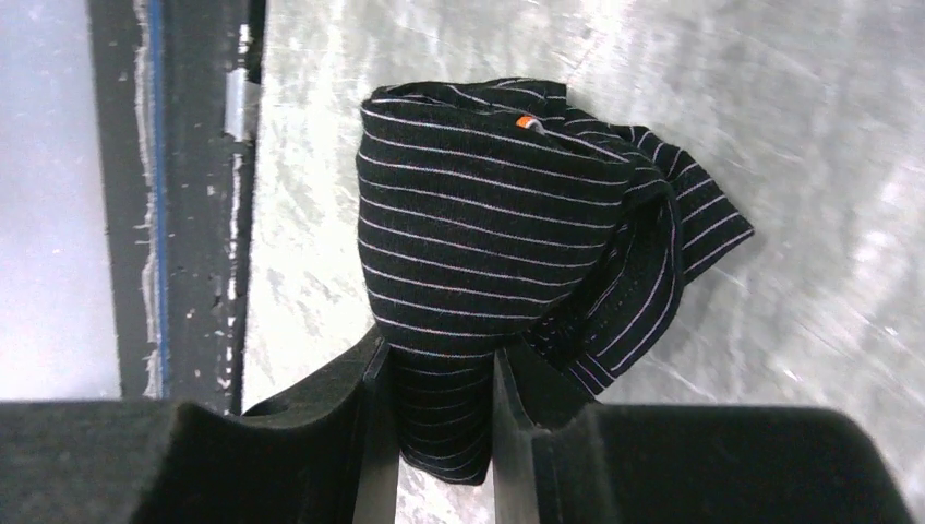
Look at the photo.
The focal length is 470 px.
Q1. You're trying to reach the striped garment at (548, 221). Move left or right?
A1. right

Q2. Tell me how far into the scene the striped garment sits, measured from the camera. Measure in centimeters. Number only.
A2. 10.2

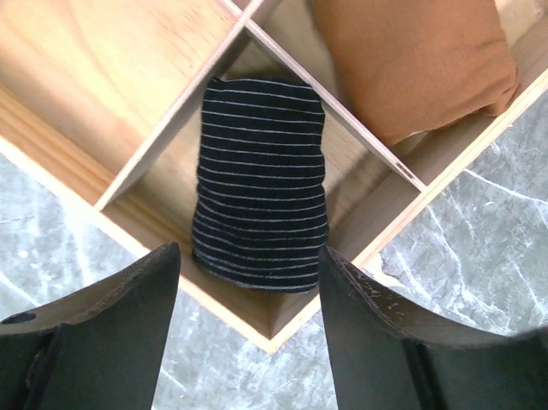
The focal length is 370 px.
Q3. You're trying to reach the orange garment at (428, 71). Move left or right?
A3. right

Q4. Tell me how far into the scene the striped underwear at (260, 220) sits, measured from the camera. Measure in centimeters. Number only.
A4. 16.6

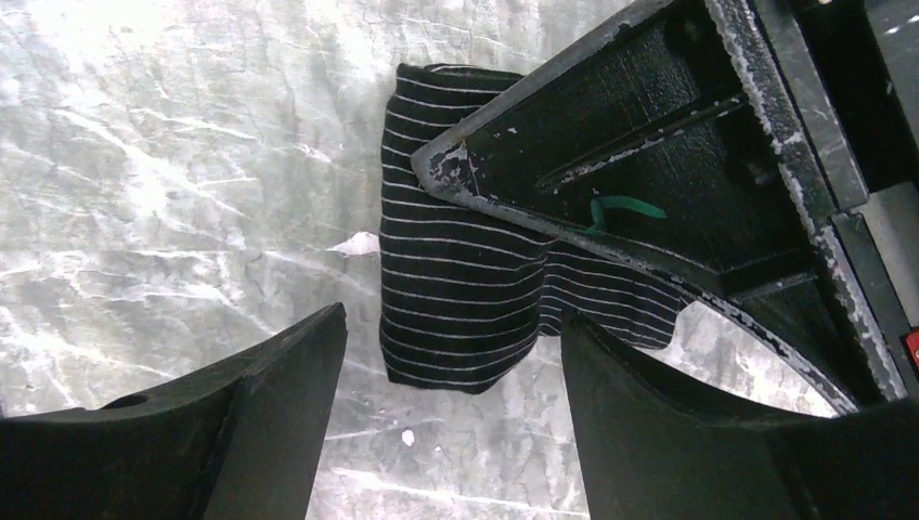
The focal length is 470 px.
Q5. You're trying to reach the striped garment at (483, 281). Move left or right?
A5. right

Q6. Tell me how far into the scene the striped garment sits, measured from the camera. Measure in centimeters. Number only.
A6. 14.2

